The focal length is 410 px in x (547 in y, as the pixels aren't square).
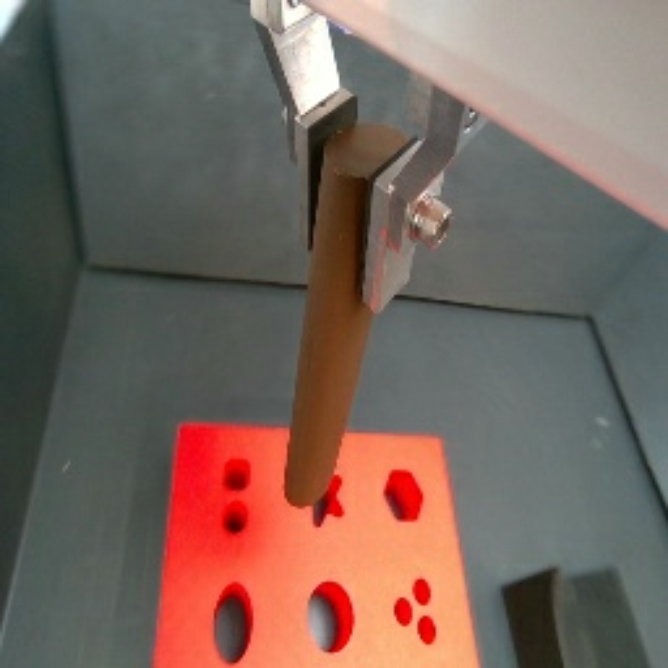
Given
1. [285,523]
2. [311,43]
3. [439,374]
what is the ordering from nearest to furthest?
[311,43] < [285,523] < [439,374]

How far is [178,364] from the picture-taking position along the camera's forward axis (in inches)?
15.77

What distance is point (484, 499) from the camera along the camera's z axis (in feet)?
1.371

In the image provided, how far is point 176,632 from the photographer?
0.267m

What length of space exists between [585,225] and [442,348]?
23.4 cm

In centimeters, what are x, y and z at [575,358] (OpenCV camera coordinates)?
(33.0, 2.2, 53.7)

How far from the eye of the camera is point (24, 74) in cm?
34.6

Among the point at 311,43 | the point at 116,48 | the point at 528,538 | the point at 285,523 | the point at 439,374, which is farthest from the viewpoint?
the point at 439,374

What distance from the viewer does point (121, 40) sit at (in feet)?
1.248

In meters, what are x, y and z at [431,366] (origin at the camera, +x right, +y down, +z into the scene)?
(0.122, 0.026, 0.474)

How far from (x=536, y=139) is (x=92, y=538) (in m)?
0.366

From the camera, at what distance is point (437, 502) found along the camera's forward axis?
349mm

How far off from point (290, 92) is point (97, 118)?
0.360 m

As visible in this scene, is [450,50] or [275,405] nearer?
[450,50]

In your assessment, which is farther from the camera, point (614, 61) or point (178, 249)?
point (178, 249)

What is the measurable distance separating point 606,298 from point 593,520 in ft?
0.827

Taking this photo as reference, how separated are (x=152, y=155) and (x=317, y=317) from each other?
0.339 m

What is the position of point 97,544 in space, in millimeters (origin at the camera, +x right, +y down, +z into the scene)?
(-181, 123, 320)

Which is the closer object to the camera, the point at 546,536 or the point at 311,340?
the point at 311,340

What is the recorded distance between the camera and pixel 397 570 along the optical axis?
1.042 feet

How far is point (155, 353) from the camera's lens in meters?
0.399

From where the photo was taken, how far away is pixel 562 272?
541 millimetres

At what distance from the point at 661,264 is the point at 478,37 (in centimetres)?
63.7
